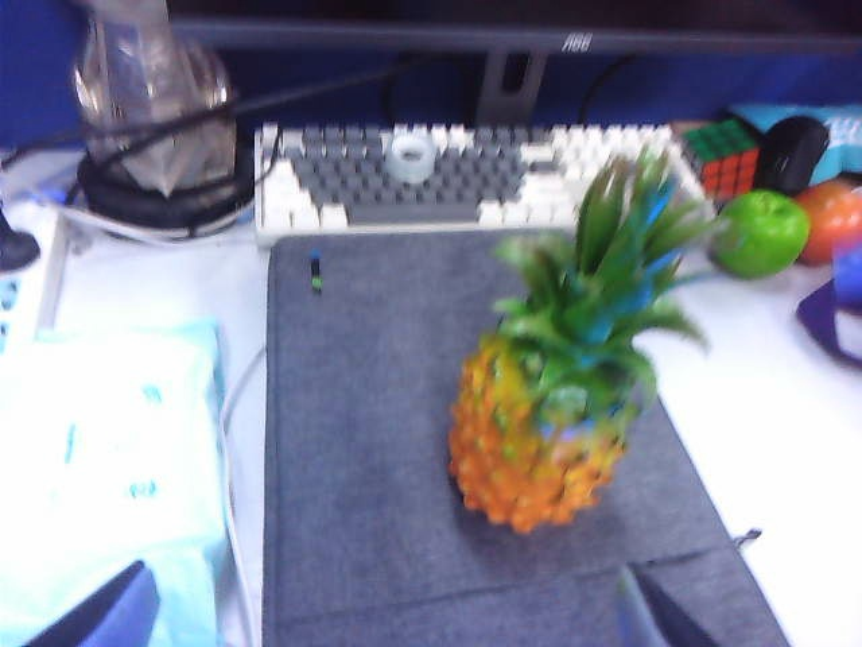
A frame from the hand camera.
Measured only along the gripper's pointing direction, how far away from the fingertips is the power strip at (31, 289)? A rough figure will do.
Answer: 32 cm ahead.
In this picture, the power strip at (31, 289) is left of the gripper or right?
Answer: left
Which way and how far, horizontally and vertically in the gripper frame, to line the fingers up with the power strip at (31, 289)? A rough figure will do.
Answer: It's 28 cm to the left and 11 cm down in the gripper's frame.
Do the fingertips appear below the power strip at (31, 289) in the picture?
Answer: Yes.
